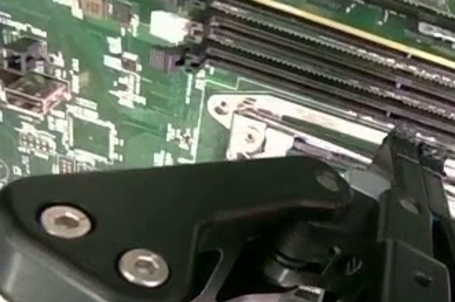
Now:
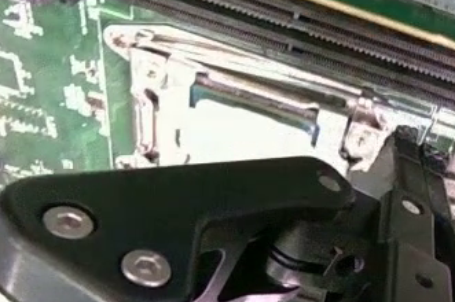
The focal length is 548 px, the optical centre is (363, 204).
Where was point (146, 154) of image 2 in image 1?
hidden
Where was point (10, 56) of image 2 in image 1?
[107, 125]
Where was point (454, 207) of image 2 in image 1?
out of view
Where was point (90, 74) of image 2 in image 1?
[183, 141]
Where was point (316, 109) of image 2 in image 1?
hidden
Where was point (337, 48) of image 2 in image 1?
[429, 115]
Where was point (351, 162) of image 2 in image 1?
hidden
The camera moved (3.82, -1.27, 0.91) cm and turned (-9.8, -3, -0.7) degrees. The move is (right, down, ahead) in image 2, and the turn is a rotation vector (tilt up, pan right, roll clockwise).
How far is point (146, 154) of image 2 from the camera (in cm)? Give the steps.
In image 1: hidden, so can't triangulate
Depth by eye ≈ 19.7 cm
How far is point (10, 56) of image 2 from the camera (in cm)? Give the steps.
In image 1: (107, 125)
Lens distortion: too large to triangulate
Depth by eye ≈ 18.2 cm
